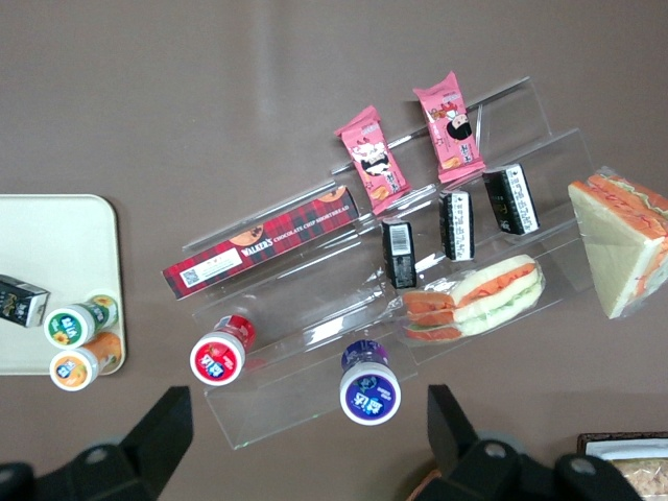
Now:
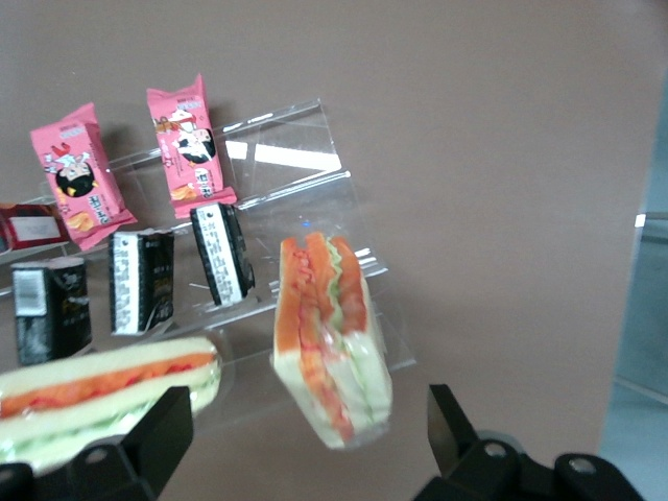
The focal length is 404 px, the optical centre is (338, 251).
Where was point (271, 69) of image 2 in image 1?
[483, 59]
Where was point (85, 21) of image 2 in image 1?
[340, 43]
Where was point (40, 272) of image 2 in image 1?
[406, 225]
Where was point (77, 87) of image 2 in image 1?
[339, 94]
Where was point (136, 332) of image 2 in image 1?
[469, 258]
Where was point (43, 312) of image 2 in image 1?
[409, 252]
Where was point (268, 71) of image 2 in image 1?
[481, 61]
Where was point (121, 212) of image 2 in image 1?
[406, 182]
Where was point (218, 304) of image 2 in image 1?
[522, 233]
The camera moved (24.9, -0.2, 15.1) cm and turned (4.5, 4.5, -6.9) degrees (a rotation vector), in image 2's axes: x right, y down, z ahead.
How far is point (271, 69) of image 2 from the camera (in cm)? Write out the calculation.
In image 1: (483, 59)
Lens distortion: small
Without the rotation = (483, 59) rotated by (-4.5, -4.5, 6.9) degrees = (463, 117)
Disparity in x = 463 - 271 = 192 px
Pixels from centre = 463 - 338 = 125 px
Depth = (focal length * move right - pixels from centre * move ahead) / disparity = (404 * 24.9 - 125 * 15.1) / 192 = (10059.6 - 1887.5) / 192 = 8172.1 / 192 = 42.6 cm
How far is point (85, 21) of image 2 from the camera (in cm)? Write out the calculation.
In image 1: (340, 43)
Lens distortion: small
Without the rotation = (340, 43) rotated by (-4.5, -4.5, 6.9) degrees = (331, 81)
Disparity in x = 331 - 85 = 246 px
Pixels from centre = 331 - 338 = -7 px
Depth = (focal length * move right - pixels from centre * move ahead) / disparity = (404 * 24.9 - (-7) * 15.1) / 246 = (10059.6 - (-105.7)) / 246 = 10165.3 / 246 = 41.3 cm
